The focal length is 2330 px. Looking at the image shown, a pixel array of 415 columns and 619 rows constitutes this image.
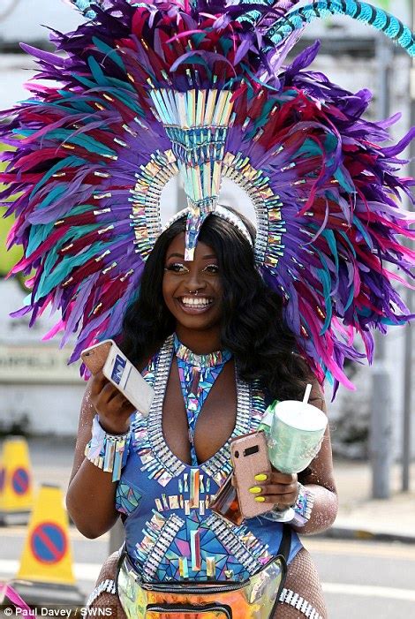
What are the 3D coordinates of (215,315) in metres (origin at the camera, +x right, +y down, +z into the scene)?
(0.02, 0.02, 6.10)

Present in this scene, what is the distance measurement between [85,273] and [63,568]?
24.9 feet

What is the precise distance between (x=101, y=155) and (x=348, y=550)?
13.2m

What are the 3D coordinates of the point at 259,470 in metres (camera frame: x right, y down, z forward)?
(0.12, 0.38, 5.49)

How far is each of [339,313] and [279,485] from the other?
1.01m

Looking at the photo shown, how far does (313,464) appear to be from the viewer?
6.21 m

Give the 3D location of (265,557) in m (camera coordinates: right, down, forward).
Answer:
(0.14, 0.62, 5.83)

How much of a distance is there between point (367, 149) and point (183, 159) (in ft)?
1.70

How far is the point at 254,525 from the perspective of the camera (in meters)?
5.84

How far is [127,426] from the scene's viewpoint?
5707mm

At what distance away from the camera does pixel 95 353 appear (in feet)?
17.7

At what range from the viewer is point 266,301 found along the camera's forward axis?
6.29m

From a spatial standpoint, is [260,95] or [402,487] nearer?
[260,95]

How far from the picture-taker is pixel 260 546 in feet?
19.2

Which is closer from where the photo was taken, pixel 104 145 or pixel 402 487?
pixel 104 145

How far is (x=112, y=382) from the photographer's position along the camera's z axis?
5363 millimetres

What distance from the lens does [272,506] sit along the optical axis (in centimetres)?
553

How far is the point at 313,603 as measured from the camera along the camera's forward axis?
19.4ft

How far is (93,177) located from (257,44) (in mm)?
821

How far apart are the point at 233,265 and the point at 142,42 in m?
0.65
